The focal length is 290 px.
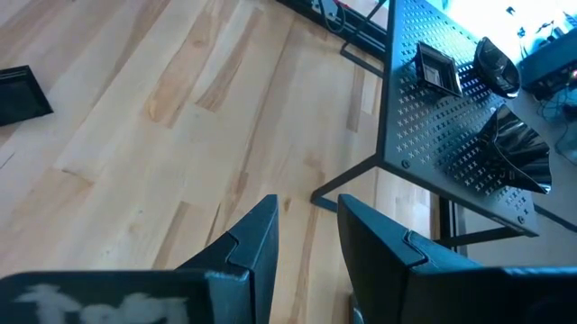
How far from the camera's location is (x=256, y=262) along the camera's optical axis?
6.1 cm

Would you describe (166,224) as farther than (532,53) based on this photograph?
No

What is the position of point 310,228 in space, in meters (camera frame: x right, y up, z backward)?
(0.031, -0.091, -0.391)

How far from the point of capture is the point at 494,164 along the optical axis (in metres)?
0.339

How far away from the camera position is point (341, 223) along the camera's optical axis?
0.099m

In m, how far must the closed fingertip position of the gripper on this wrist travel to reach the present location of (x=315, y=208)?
0.301

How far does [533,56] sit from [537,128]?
2.637 ft

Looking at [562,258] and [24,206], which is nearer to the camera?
[24,206]

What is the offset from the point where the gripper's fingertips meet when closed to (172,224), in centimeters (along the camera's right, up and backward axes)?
(-13.7, -5.3, -21.4)

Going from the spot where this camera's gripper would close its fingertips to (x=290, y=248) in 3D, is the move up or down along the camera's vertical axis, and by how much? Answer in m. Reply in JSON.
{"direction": "down", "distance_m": 0.093}

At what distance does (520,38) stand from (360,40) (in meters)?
3.791

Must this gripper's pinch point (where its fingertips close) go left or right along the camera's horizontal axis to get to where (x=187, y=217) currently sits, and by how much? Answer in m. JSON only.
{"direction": "left", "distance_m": 0.123}

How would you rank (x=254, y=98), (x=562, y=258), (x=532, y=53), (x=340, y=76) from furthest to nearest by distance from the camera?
(x=532, y=53)
(x=562, y=258)
(x=340, y=76)
(x=254, y=98)

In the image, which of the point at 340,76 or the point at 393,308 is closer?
the point at 393,308

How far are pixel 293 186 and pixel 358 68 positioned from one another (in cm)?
29.1

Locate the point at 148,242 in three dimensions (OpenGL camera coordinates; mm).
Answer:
(-146, -87, -307)

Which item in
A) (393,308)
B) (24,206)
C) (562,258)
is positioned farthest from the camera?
(562,258)

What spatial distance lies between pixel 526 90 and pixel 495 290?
3.761 metres

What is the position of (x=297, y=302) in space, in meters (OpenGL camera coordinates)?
(0.013, -0.170, -0.347)

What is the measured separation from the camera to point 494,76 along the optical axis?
412 mm

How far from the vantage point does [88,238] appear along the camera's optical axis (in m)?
0.286

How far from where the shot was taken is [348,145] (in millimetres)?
474

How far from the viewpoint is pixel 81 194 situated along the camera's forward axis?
298mm

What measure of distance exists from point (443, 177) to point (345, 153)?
0.584 feet

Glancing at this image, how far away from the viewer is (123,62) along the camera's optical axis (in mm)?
370

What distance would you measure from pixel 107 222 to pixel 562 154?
11.814ft

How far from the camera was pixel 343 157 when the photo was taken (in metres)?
0.461
